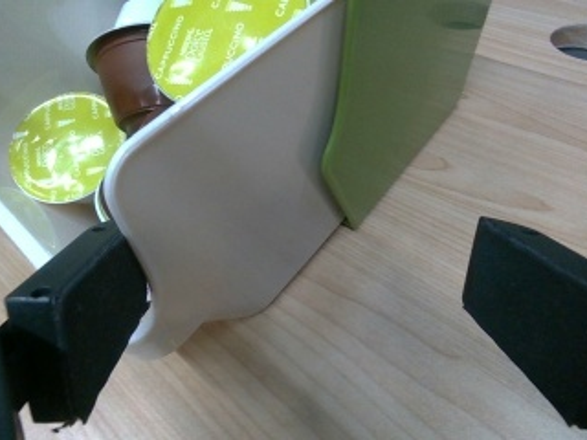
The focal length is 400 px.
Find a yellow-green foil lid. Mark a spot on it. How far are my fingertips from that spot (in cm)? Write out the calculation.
Where the fingertips would meet: at (296, 242), depth ≈ 11.2 cm
Yellow-green foil lid: at (66, 138), depth ≈ 16.3 cm
Ahead = object depth − fingertip depth = 16.3 − 11.2 = 5.1 cm
Right of the fingertips ≈ -9.0 cm
Down from the fingertips ≈ -4.0 cm
Distance = √(ahead² + right² + down²) = √(5.1² + (-9.0)² + (-4.0)²) = 11.1 cm
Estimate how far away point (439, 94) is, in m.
0.20
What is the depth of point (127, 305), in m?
0.08
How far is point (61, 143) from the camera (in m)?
0.16
